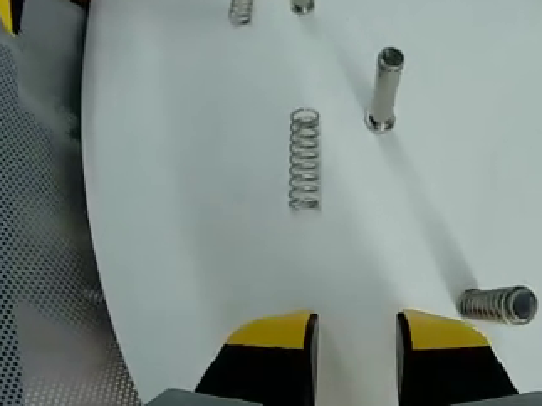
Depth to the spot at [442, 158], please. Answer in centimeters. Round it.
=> Roughly 17 centimeters from the viewpoint.
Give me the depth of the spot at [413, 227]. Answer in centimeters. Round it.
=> Around 17 centimeters.
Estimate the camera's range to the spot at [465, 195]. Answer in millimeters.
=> Estimated at 166 millimeters.
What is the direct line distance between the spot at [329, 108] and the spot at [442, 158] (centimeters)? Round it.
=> Around 7 centimeters.
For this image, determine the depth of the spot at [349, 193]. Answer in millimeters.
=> 180 millimeters, roughly.
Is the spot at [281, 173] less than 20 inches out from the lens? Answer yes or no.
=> yes
